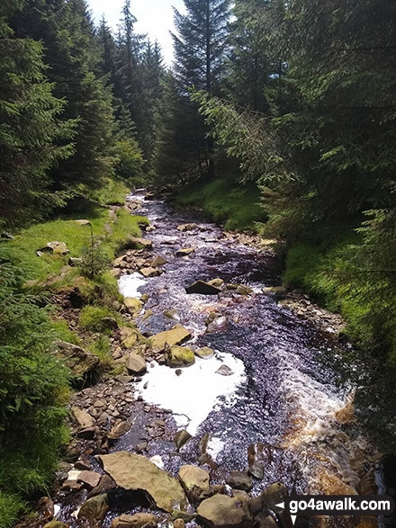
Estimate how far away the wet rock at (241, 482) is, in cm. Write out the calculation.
Opposite edges: (225, 481), (252, 481)
True size: about 39.0 cm
Size in pixels = 252 - 225 = 27 px
Focal length: about 300 px
Distance = focal length * true size / size in pixels = 300 * 39.0 / 27 = 433.3 cm
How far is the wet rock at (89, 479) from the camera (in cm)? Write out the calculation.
Opposite edges: (79, 474), (98, 483)
True size: about 30.8 cm
Size in pixels = sqrt((98 - 79)^2 + (483 - 474)^2) = 21 px
Distance = focal length * true size / size in pixels = 300 * 30.8 / 21 = 440.0 cm
